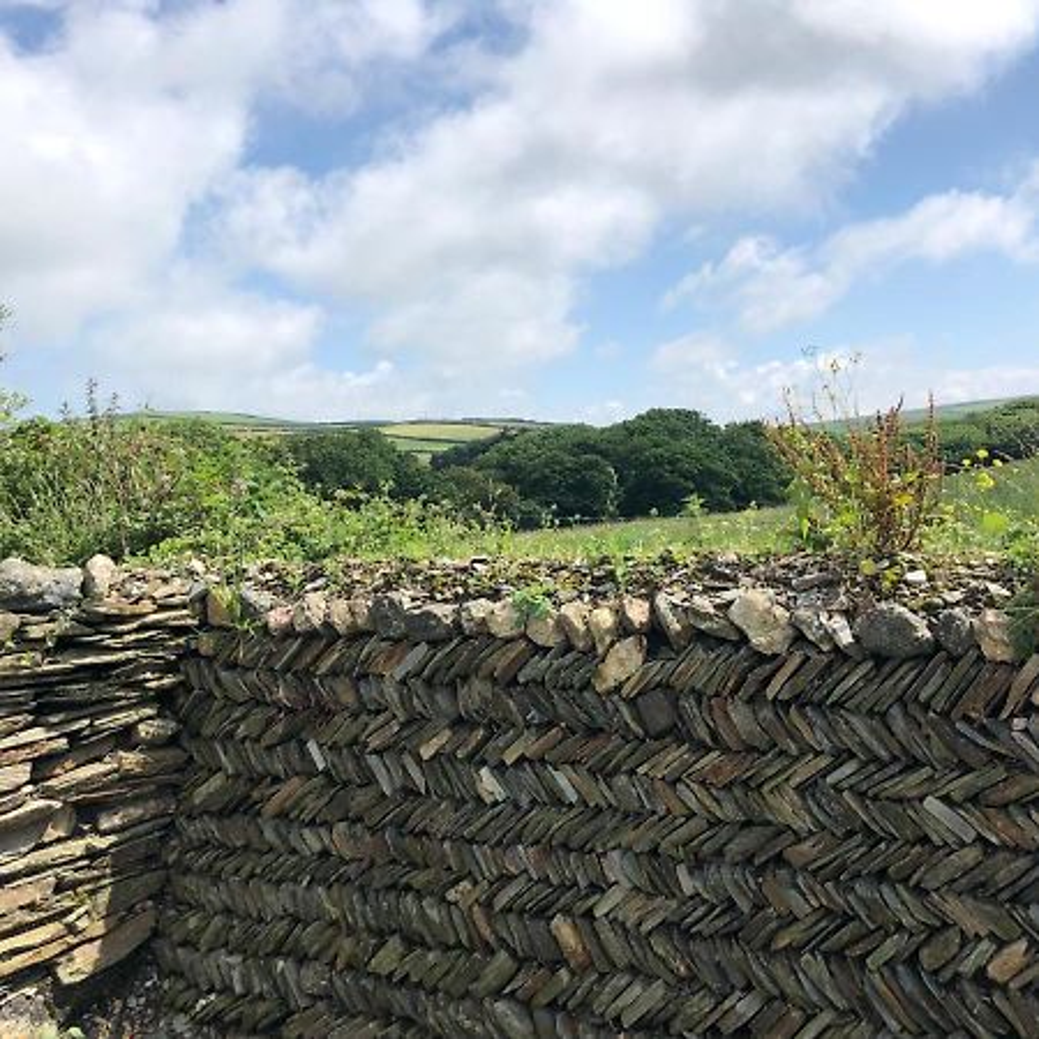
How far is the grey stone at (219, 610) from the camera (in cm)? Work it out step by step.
Opposite edges: (217, 589), (217, 627)
Physical size ≈ 21.5 cm
Size in pixels = 627 - 589 = 38 px
Focal length ≈ 1080 px
Depth = focal length · physical size / size in pixels = 1080 · 21.5 / 38 = 611.1 cm
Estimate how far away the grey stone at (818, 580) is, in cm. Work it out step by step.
Opposite edges: (791, 585), (839, 575)
Physical size ≈ 21.9 cm
Size in pixels = √((839 - 791)² + (585 - 575)²) = 49 px
Depth = focal length · physical size / size in pixels = 1080 · 21.9 / 49 = 482.7 cm
